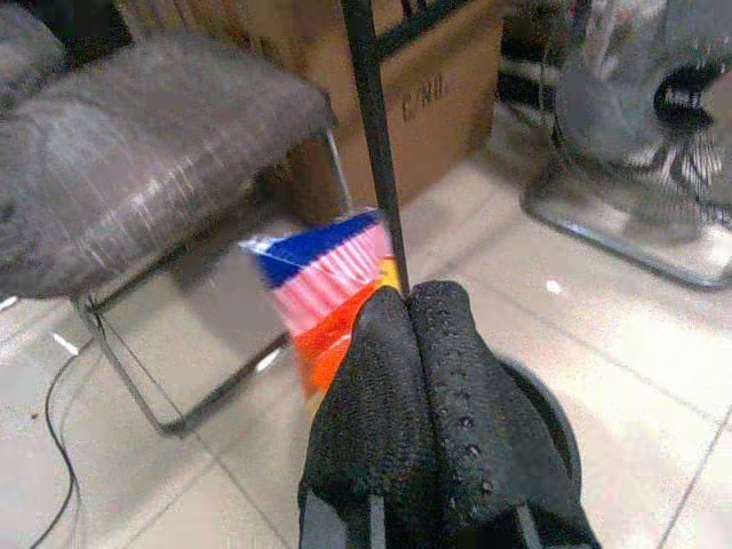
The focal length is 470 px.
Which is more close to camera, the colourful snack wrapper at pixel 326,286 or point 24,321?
That would be the colourful snack wrapper at pixel 326,286.

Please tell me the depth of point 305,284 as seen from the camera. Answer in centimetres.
The depth is 11.3 centimetres.

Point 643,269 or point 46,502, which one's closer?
Looks like point 46,502.

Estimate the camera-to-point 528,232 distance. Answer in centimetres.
I'd say 100.2 centimetres.

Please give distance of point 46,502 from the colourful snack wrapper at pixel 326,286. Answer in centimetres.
Best guess: 93.5 centimetres.

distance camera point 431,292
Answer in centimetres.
Roughly 9.4 centimetres.

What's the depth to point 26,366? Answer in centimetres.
That's 93.7 centimetres.

